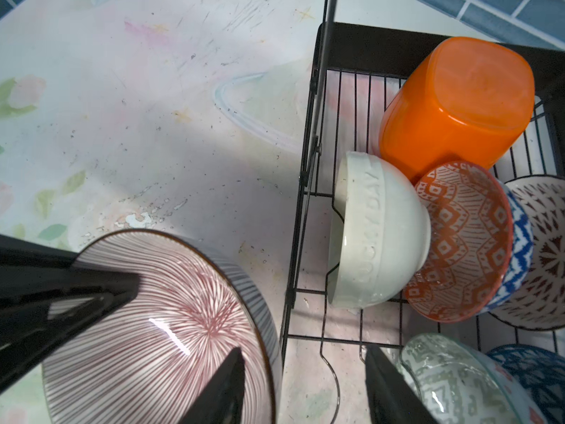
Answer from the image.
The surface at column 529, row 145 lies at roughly 0.26 m from the camera.
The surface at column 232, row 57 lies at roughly 0.33 m from the camera.
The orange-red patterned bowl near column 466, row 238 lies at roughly 0.20 m from the camera.
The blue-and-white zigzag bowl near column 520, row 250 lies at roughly 0.13 m from the camera.
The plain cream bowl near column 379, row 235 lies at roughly 0.13 m from the camera.
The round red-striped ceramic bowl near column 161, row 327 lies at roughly 0.14 m from the camera.
